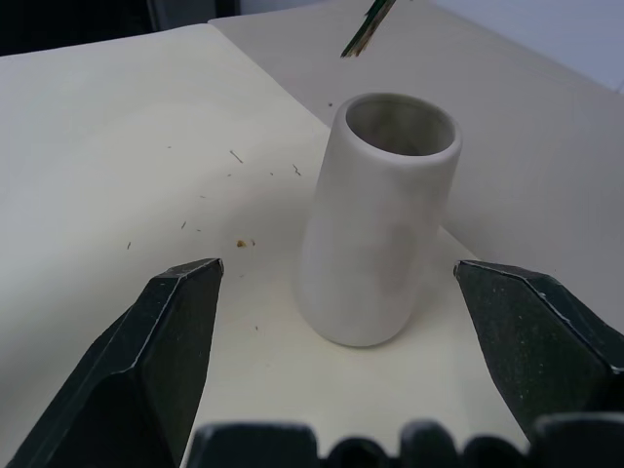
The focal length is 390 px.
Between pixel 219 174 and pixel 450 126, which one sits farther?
pixel 219 174

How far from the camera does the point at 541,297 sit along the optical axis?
71 millimetres

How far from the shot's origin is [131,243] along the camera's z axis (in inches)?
11.69

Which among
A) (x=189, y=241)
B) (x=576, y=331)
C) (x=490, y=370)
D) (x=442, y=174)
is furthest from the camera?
(x=189, y=241)

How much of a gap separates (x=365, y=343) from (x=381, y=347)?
1.4 cm

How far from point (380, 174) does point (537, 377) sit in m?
0.109

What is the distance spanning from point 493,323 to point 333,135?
0.120 meters

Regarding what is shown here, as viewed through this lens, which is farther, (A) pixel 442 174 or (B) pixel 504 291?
(A) pixel 442 174

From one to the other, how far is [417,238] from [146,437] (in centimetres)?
16.5

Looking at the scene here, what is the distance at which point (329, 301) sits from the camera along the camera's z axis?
0.234 m

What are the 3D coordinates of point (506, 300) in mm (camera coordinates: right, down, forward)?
(42, 14, 81)

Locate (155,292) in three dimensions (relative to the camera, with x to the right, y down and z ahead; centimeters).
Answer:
(-2.8, 1.1, 7.1)

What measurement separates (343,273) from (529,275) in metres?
0.141

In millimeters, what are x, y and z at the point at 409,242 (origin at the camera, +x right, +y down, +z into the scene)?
(54, 5, 201)

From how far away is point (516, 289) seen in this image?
0.254 feet

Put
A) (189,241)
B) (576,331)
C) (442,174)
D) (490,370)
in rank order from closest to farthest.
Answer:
(576,331), (490,370), (442,174), (189,241)

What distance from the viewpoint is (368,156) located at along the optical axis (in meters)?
0.164

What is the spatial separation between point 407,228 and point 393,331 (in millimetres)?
91

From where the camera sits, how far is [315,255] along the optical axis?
0.224 meters

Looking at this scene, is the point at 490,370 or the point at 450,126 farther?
the point at 450,126

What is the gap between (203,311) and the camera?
0.287 ft

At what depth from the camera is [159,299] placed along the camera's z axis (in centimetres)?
6.9

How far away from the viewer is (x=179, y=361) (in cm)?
7.1
